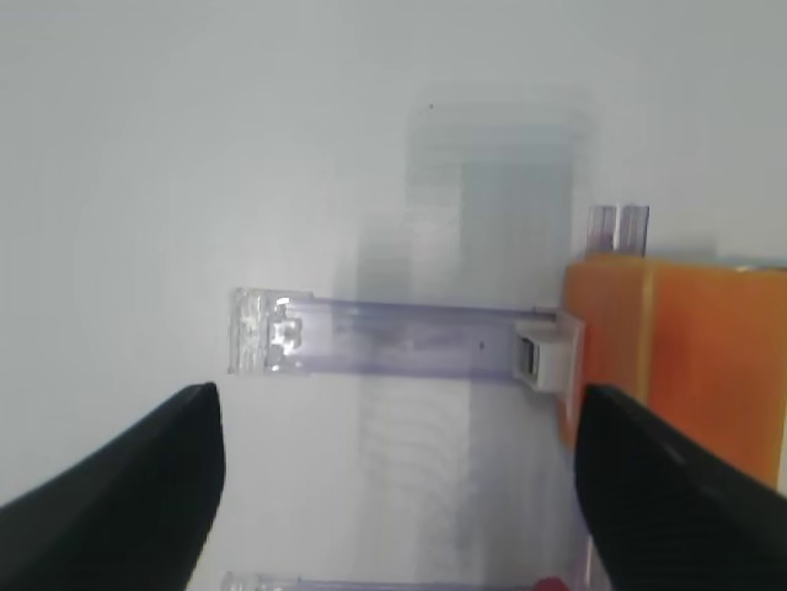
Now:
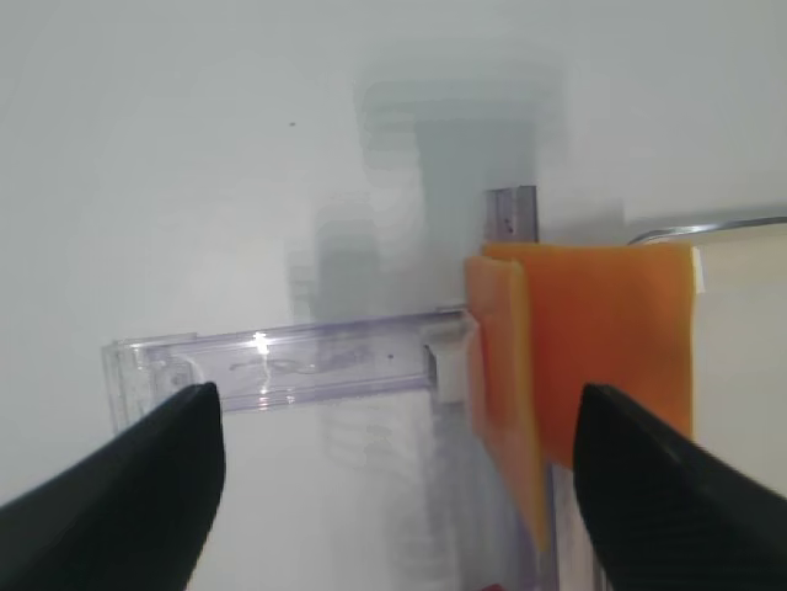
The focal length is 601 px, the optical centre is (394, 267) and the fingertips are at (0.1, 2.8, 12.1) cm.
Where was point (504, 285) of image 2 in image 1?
[636, 281]
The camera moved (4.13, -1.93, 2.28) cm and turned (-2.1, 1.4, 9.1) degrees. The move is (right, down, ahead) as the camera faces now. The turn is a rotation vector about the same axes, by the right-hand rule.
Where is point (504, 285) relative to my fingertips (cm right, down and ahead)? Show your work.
Same point in image 1: (636, 281)
Lens distortion: small
Corrected for the turn = (636, 281) rotated by (2.1, -1.4, -9.1) degrees = (617, 222)
Disparity in x = 617 - 504 = 113 px
Pixels from centre = 617 - 394 = 223 px
Depth = (focal length × move right - pixels from centre × move ahead) / disparity = (601 × 4.13 - 223 × 2.28) / 113 = (2482.13 - 508.44) / 113 = 1973.69 / 113 = 17.5 cm
Right of the camera = (x - centre x) × depth / focal length = (504 - 394) × 17.5 / 601 = 3.2 cm
Down from the camera = (y - centre y) × depth / focal length = (285 - 267) × 17.5 / 601 = 0.5 cm
From the fingertips = (right, down, depth) - fingertips = (3.2, 0.5, 17.5) - (0.1, 2.8, 12.1) = (3.1, -2.3, 5.4) cm
Would closing now pinch that exact spot? no
